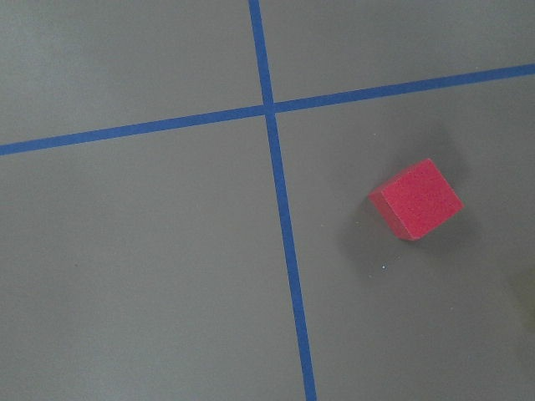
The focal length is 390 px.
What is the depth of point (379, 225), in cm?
36.4
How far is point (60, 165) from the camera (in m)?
0.377
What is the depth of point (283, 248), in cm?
36.6
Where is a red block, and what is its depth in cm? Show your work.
Pixel: (416, 200)
Edges: (397, 175), (435, 227)
Size in the image = sqrt((435 - 397)^2 + (227 - 175)^2) = 64 px
Actual size ≈ 5.1 cm
Distance = focal length * actual size / size in the image = 390 * 5.1 / 64 = 31.1 cm
